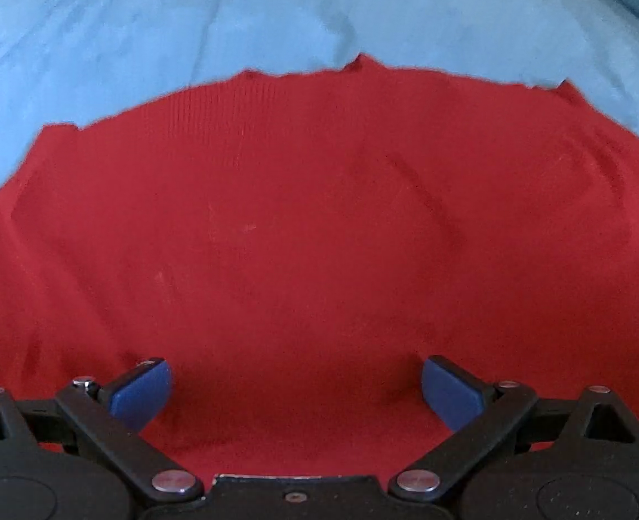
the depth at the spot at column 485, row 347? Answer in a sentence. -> From the lens, the spot at column 485, row 347 is about 15.7 cm away.
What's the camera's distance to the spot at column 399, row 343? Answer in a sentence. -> Judging by eye, the spot at column 399, row 343 is 15.7 cm from the camera.
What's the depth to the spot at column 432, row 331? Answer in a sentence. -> Measured from the camera, the spot at column 432, row 331 is 16.0 cm away.
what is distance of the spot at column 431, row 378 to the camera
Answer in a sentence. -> In this image, the depth of the spot at column 431, row 378 is roughly 13.5 cm.
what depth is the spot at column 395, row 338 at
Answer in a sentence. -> The picture puts the spot at column 395, row 338 at a depth of 15.8 cm.
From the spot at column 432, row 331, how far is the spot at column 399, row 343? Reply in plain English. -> Straight-line distance, the spot at column 432, row 331 to the spot at column 399, row 343: 1.5 cm.
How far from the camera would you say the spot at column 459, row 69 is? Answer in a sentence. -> The spot at column 459, row 69 has a depth from the camera of 27.2 cm.
